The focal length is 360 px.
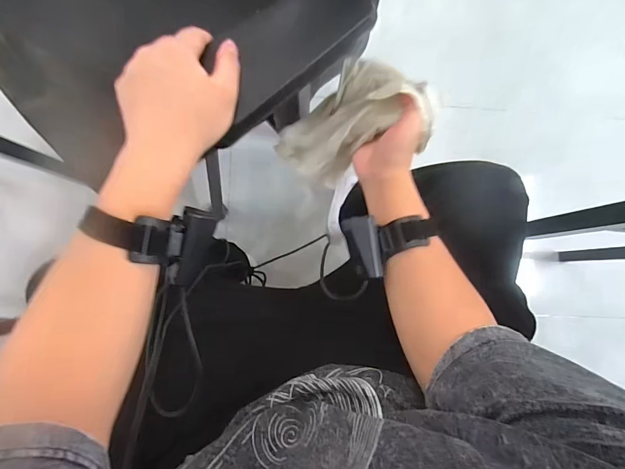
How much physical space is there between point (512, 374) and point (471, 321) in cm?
7.5

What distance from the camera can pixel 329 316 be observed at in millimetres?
462

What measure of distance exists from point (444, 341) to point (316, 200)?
63.4 centimetres

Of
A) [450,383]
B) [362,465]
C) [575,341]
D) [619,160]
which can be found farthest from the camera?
[575,341]

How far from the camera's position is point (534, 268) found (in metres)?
1.378

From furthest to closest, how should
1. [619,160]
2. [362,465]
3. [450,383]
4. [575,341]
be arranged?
[575,341] → [619,160] → [450,383] → [362,465]

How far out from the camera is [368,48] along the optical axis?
4.280 feet

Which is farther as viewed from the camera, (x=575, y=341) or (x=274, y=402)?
(x=575, y=341)

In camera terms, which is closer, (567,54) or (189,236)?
(189,236)

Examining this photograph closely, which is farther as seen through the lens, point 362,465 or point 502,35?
point 502,35

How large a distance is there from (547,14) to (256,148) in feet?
3.198

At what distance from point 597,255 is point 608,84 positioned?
0.529 meters

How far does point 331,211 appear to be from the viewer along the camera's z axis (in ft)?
3.097

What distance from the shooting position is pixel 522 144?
118.9 centimetres

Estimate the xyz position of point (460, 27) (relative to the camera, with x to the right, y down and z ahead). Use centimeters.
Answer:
(48.9, -68.3, 118.3)

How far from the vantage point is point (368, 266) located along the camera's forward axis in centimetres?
38.8

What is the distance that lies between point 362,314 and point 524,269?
123.2 cm

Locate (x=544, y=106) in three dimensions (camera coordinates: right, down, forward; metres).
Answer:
(0.736, -0.406, 1.139)

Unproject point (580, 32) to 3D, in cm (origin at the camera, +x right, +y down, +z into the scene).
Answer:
(81.4, -61.2, 108.9)

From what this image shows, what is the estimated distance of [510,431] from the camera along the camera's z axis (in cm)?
22.2

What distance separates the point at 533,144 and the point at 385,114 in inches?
39.60

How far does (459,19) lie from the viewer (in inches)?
46.48

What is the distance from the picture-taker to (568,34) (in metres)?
1.092
